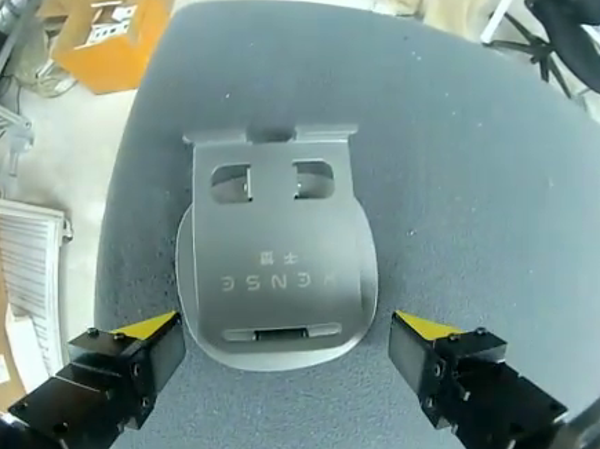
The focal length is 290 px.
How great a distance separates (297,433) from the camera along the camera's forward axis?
0.115m

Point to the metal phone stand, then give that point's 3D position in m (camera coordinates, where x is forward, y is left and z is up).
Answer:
(273,251), at (0.101, 0.009, -0.009)

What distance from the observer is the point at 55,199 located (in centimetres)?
82.7

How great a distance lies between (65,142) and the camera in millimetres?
847

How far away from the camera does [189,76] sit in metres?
0.127

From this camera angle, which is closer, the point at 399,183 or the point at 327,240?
the point at 327,240

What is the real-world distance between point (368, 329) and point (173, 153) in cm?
12.0

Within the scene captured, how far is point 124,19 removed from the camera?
69.1 cm

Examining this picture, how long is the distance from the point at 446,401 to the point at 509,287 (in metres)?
0.106

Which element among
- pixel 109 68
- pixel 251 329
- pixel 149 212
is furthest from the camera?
pixel 109 68

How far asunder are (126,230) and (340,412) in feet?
0.436

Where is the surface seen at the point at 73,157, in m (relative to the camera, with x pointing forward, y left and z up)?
(0.846, 0.866, 0.254)

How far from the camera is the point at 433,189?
5.16 inches

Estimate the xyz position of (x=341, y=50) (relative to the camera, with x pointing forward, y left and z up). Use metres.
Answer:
(0.134, -0.023, 0.093)

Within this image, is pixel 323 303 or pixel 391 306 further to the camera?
pixel 391 306

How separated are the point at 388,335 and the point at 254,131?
0.367 ft

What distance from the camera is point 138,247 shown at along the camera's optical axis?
0.117m

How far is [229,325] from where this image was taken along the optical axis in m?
0.097
